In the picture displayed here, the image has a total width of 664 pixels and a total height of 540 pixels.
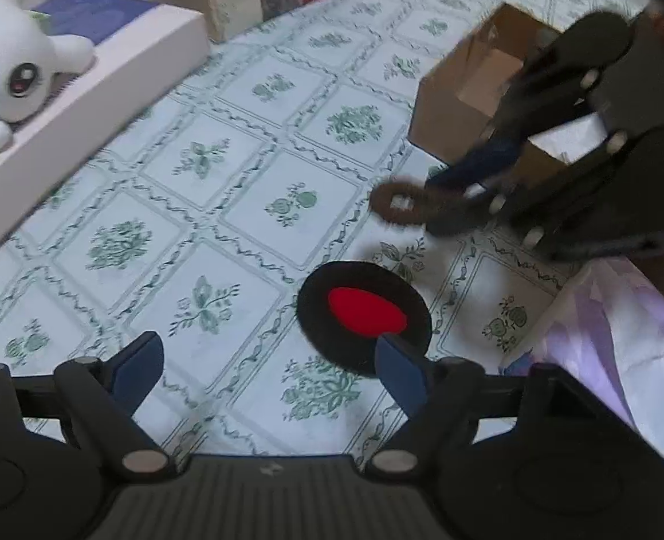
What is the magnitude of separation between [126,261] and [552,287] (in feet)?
1.004

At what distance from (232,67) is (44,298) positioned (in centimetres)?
27.0

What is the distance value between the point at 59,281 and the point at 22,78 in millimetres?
156

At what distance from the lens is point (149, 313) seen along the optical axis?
258mm

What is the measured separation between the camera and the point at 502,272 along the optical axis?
0.289m

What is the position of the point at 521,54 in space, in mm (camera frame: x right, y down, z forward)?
(223, -233, 404)

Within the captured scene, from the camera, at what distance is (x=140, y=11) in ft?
1.115

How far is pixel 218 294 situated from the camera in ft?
0.879

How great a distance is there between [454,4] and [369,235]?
15.68 inches

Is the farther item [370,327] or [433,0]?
[433,0]

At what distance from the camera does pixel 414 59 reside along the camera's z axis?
0.398m

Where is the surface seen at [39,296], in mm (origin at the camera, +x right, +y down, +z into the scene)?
(-206, 23, 254)

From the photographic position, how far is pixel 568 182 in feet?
0.496

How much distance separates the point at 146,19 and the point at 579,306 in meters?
0.424

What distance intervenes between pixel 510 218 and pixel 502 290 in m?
0.120

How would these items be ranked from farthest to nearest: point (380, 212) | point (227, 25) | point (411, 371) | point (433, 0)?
point (433, 0)
point (227, 25)
point (380, 212)
point (411, 371)

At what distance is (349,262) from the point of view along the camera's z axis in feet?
0.894

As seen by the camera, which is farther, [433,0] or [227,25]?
[433,0]

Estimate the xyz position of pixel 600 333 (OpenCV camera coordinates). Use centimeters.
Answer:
(14.1, 3.5, 19.1)

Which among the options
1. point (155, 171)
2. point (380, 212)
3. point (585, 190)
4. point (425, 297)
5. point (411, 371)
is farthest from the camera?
point (155, 171)

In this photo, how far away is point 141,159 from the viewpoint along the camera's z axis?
31.7 cm

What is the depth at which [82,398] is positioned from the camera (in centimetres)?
7.5

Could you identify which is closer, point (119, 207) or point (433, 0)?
point (119, 207)
